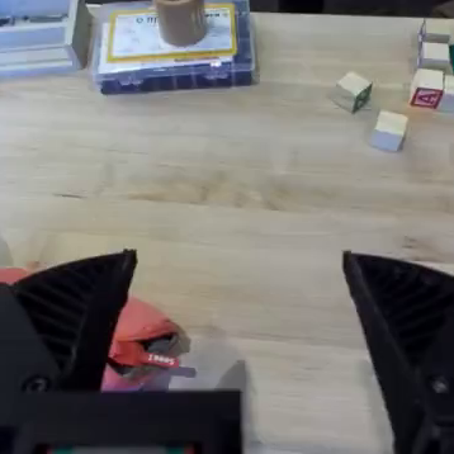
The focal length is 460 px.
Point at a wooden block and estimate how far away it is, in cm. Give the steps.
Location: (391, 122)
Opposite edges: (383, 150), (395, 113)
Size in the image = sqrt((395 - 383)^2 + (150 - 113)^2) = 39 px
Physical size: about 4.0 cm
Depth = focal length * physical size / size in the image = 460 * 4.0 / 39 = 47.2 cm
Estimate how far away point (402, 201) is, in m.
0.490
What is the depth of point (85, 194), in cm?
51.2
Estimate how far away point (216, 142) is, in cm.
53.9
